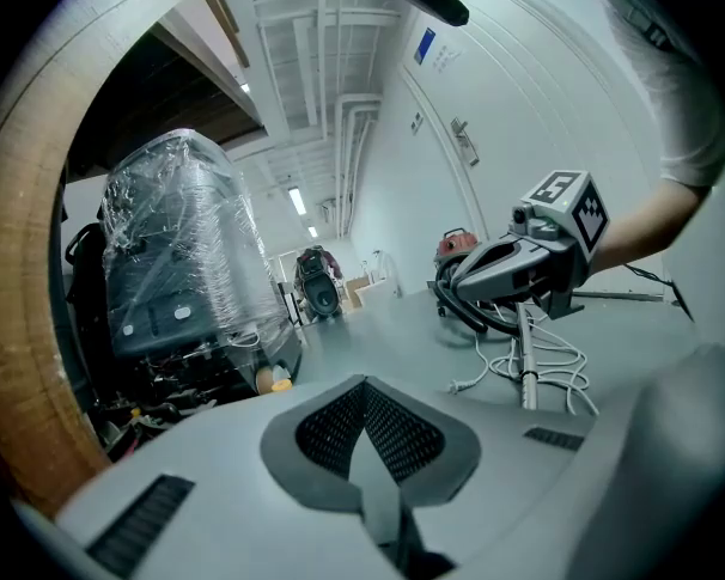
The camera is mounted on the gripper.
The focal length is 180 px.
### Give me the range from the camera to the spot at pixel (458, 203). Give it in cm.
115.9

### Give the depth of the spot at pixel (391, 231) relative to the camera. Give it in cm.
266.4

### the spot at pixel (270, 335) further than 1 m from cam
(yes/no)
No

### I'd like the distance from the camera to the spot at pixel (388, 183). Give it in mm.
2196

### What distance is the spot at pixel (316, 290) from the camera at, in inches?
70.3

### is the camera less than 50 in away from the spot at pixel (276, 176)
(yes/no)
No

